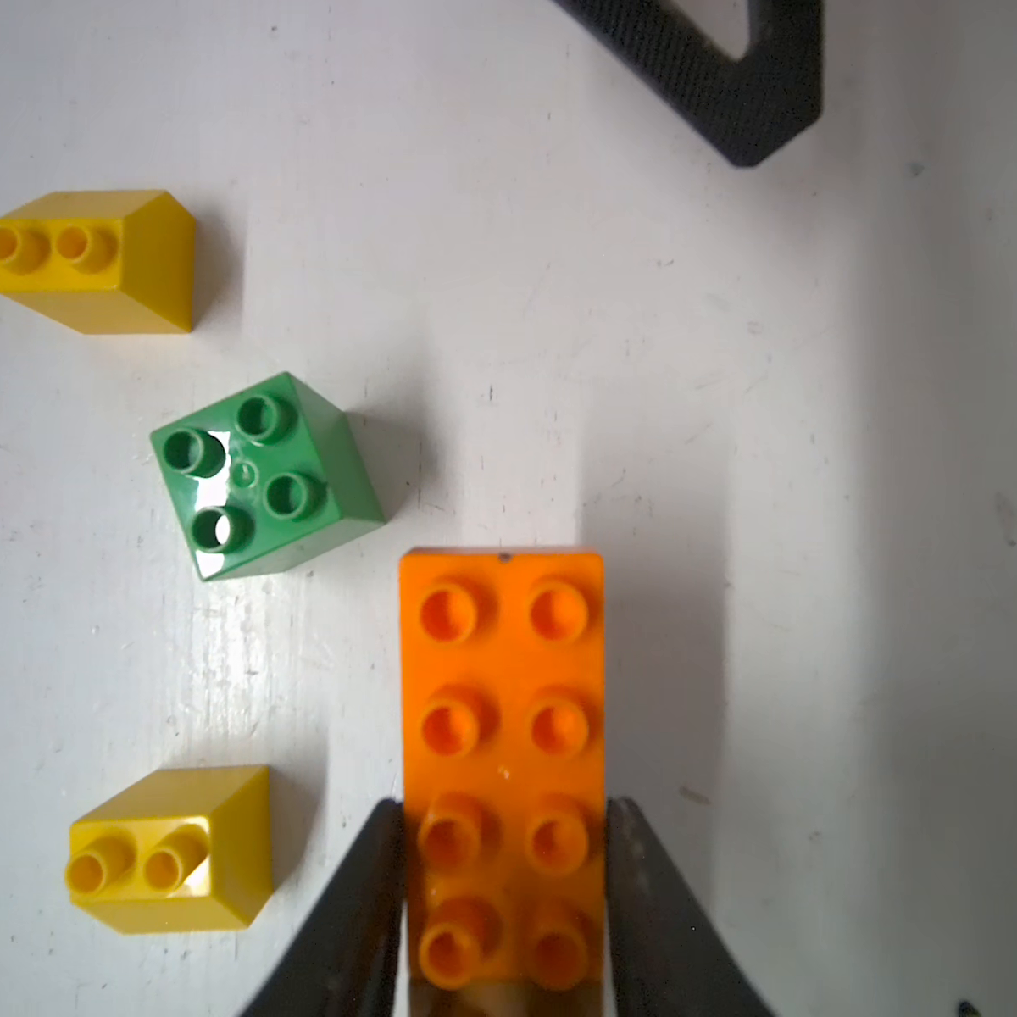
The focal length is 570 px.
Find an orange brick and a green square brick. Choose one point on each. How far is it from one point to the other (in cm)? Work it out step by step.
Orange brick: pixel (500, 616), depth: about 8.5 cm
Green square brick: pixel (263, 468), depth: about 11.7 cm
Offset across the image: about 5.4 cm
Depth offset = 11.7 - 8.5 = 3.2 cm
Total distance = sqrt(offset across the image^2 + depth offset^2) = sqrt(5.4^2 + 3.2^2) = 6.3 cm
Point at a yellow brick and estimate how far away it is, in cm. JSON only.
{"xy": [87, 256], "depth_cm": 12.8}
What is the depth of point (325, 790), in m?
0.150
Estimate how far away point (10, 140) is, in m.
0.163
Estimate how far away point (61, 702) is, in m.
0.153
